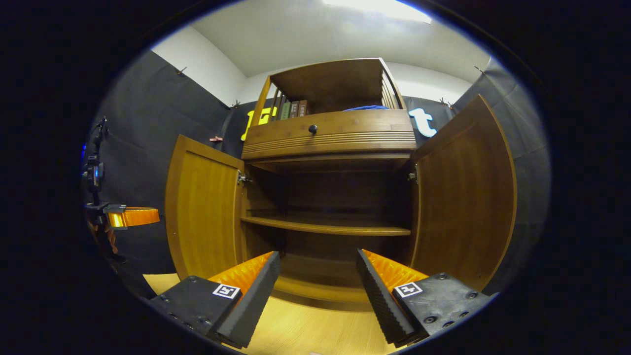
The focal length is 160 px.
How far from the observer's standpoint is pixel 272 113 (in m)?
0.714

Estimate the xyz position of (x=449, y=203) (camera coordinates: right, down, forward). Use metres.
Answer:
(0.219, 0.041, 0.190)

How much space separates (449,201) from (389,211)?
0.459 metres

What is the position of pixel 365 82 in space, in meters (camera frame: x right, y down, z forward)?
(0.259, -0.595, 0.650)

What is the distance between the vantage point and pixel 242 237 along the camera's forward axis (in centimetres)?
45.8

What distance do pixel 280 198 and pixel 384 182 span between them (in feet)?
1.564

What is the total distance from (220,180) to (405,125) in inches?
21.61

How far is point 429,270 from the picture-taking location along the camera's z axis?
201 mm

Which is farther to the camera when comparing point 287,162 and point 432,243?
point 287,162

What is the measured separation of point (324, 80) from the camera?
675 millimetres

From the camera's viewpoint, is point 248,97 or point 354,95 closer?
point 354,95

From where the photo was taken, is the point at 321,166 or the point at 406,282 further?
the point at 321,166

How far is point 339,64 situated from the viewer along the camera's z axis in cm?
55.3

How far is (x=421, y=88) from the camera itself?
107.7cm

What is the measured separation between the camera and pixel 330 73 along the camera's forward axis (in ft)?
2.041

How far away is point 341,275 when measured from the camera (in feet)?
1.687

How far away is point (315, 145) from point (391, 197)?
17.26 inches
